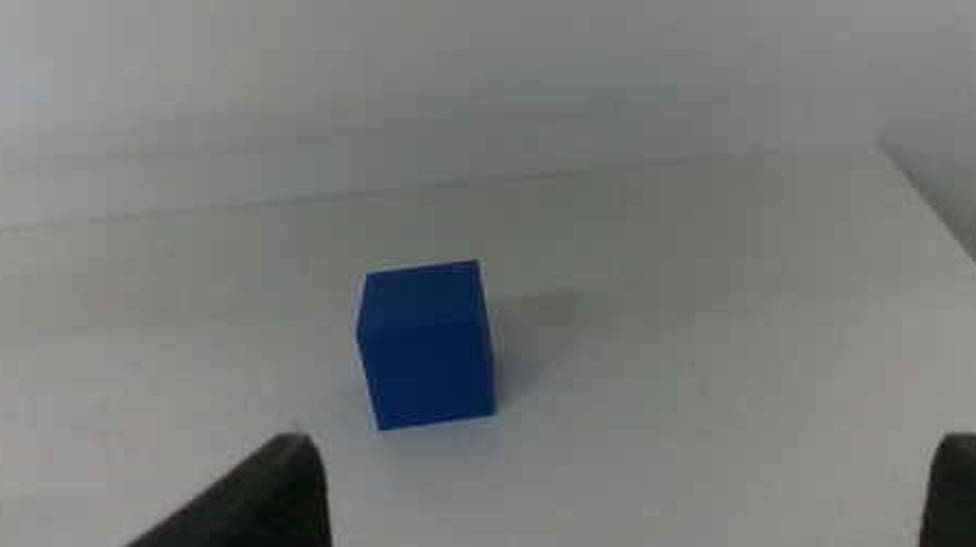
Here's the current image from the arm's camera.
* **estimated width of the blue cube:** 5.0 centimetres
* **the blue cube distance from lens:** 39.4 centimetres
